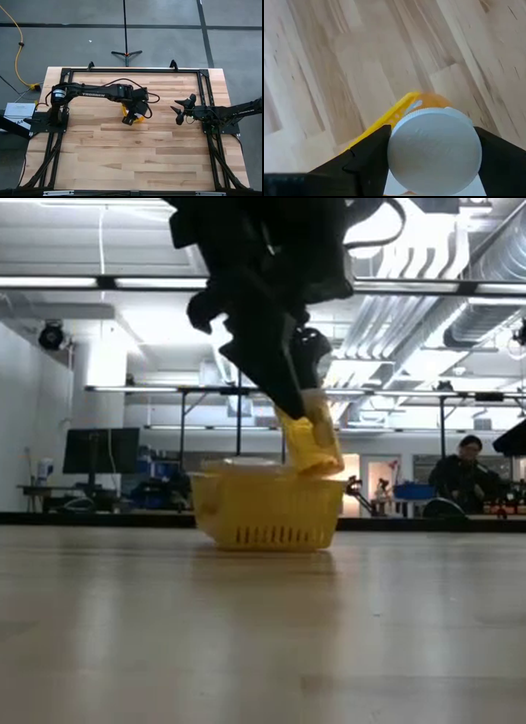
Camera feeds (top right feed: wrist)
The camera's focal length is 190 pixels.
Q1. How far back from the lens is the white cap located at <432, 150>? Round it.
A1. Depth: 9 centimetres.

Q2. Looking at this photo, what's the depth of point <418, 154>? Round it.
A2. Close to 9 centimetres.

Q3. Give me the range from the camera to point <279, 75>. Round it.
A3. Close to 25 centimetres.

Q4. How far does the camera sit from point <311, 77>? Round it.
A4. I'd estimate 24 centimetres.

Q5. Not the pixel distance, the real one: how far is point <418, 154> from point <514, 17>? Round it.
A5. I'd say 21 centimetres.

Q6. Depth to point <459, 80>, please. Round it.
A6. Depth: 21 centimetres.

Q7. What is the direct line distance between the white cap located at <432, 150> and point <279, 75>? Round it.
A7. roughly 23 centimetres

